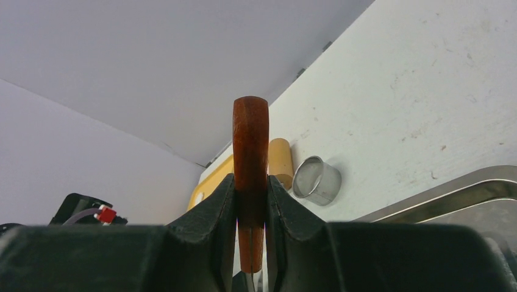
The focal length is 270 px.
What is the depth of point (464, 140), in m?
0.23
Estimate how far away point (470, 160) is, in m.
0.22
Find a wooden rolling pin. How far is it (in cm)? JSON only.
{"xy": [250, 106], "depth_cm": 10.3}
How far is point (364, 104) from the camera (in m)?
0.37
